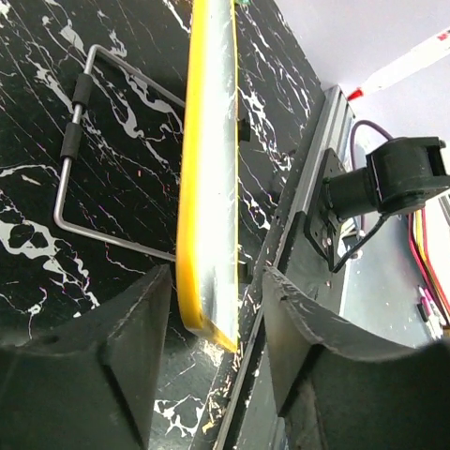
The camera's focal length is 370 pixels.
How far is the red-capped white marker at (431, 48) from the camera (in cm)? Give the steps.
Actual span ≈ 1.1 cm
Opposite edges: (426, 39), (438, 60)
Span in pixels = √((438 - 426)² + (60 - 39)²) = 24 px
Depth = focal length × actual span / span in pixels = 370 × 1.1 / 24 = 17.0 cm
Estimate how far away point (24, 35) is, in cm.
24.3
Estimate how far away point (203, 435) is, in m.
0.287
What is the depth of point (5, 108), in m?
0.221
